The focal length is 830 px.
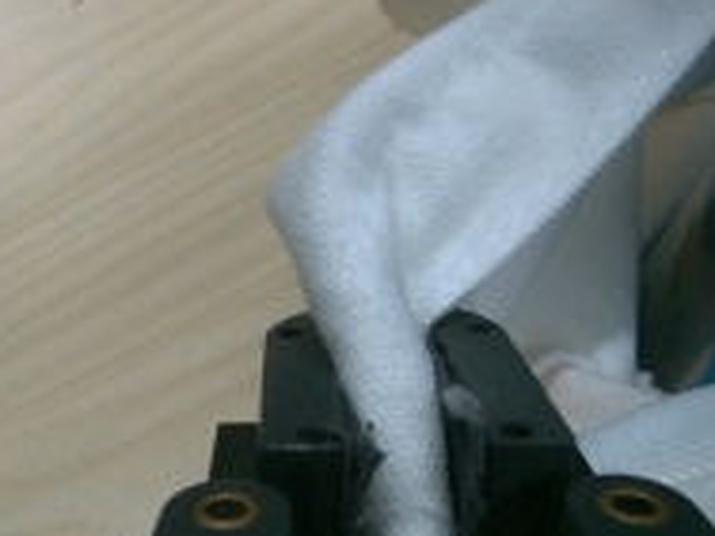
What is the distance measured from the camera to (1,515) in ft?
0.573

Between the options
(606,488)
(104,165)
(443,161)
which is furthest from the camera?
(104,165)

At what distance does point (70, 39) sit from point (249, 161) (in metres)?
0.078

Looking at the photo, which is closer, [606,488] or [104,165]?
[606,488]

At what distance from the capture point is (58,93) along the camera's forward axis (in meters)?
0.248

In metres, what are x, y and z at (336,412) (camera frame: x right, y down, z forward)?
(-0.002, 0.015, 0.085)

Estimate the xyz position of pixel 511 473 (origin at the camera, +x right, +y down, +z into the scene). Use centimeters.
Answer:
(1.4, 1.9, 7.8)

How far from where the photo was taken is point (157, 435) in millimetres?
187

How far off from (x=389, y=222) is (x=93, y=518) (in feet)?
0.362

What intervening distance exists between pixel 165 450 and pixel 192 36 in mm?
140

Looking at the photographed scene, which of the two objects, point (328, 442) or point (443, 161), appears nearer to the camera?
point (328, 442)

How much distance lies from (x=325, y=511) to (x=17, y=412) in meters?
0.135

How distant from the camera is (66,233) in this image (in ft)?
0.714

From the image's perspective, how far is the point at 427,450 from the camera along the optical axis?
0.296ft

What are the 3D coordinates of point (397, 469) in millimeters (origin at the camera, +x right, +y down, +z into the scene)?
(4, 22, 89)

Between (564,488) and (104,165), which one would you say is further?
(104,165)

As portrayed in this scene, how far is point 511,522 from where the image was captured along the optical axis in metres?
0.079

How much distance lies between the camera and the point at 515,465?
0.078 meters

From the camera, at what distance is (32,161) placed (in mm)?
232

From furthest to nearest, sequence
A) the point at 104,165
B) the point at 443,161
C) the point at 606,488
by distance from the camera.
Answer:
1. the point at 104,165
2. the point at 443,161
3. the point at 606,488

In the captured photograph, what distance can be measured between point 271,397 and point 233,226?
0.139 metres

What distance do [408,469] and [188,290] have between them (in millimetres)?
131

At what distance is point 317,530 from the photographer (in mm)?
79
